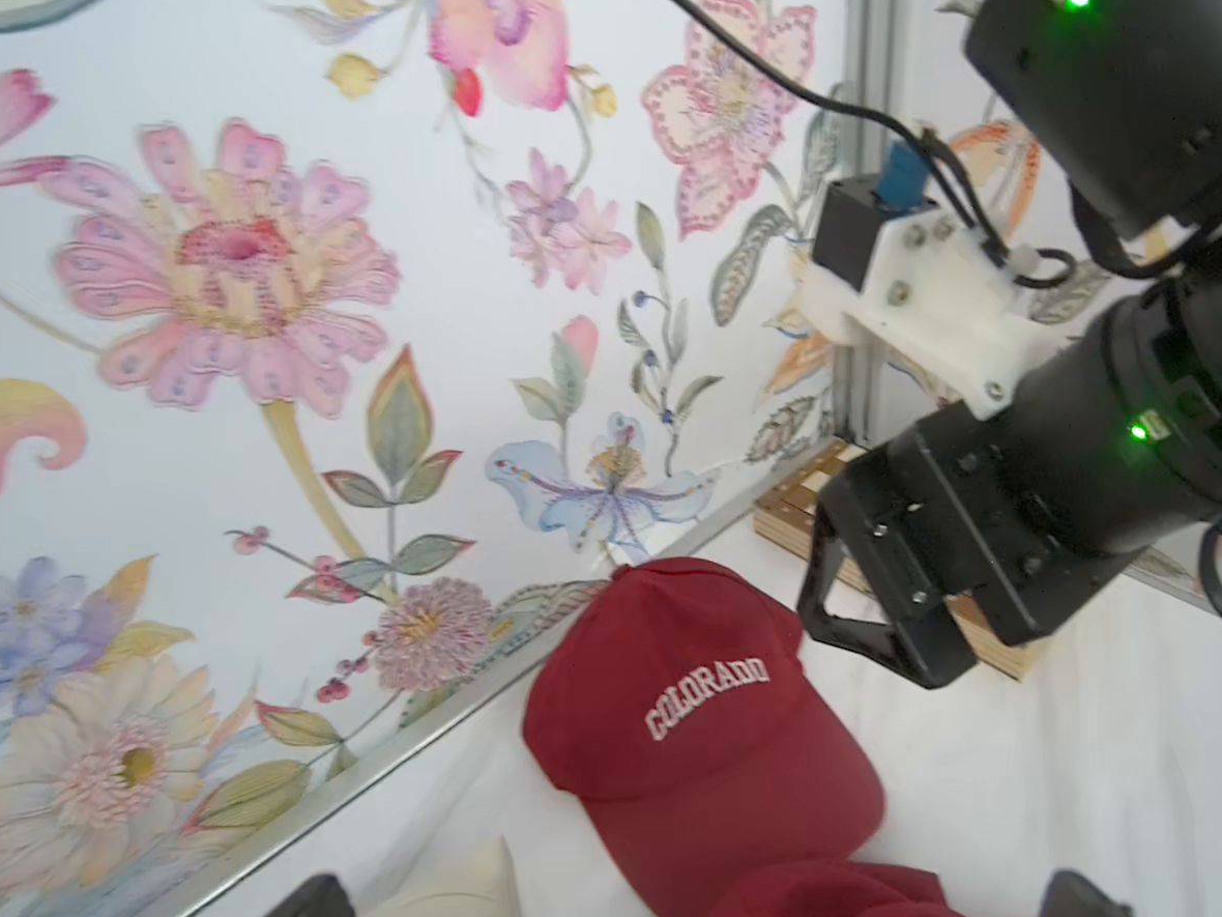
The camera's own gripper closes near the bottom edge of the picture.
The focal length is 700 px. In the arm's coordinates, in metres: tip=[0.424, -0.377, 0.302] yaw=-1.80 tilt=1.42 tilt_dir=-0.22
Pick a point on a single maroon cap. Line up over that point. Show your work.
Single maroon cap: at (695, 709)
Where the gripper would land: below the picture
Error right in the picture ~ -0.019 m
Error up in the picture ~ 0.221 m
Picture right, in the arm's axes = (cos(yaw), sin(yaw)) = (cos(-1.80), sin(-1.80)) = (-0.227, -0.974)
Picture up, in the arm's axes = (-sin(yaw), cos(yaw)) = (0.974, -0.227)
Move = error right * picture right + error up * picture up = -0.019 * (-0.227, -0.974) + 0.221 * (0.974, -0.227) = (0.220, -0.032) m
Goal = tip + move = (0.424, -0.377) + (0.220, -0.032) = (0.644, -0.409) m
Distance to move = sqrt(0.220**2 + (-0.032)**2) = 0.222 m
Lined up before moving (within 0.02 m)? 0.222 >= 0.02, so no
